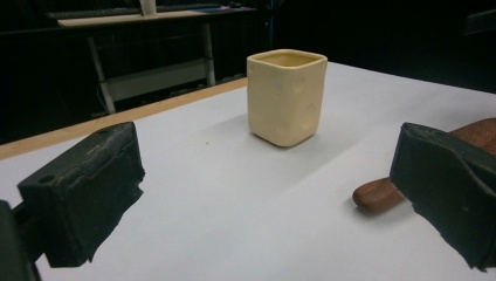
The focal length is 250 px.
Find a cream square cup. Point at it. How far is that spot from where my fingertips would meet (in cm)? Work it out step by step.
Where the fingertips would meet: at (259, 129), depth ≈ 10.8 cm
Cream square cup: at (284, 72), depth ≈ 28.5 cm
Forward = object depth - fingertip depth = 28.5 - 10.8 = 17.7 cm
Right of the fingertips ≈ 3.7 cm
Down from the fingertips ≈ -7.2 cm
Distance = sqrt(forward^2 + right^2 + down^2) = sqrt(17.7^2 + 3.7^2 + (-7.2)^2) = 19.5 cm
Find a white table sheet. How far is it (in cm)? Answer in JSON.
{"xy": [245, 213], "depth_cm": 24.8}
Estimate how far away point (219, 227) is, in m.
0.233
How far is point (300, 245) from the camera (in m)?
0.216
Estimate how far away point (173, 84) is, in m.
1.836
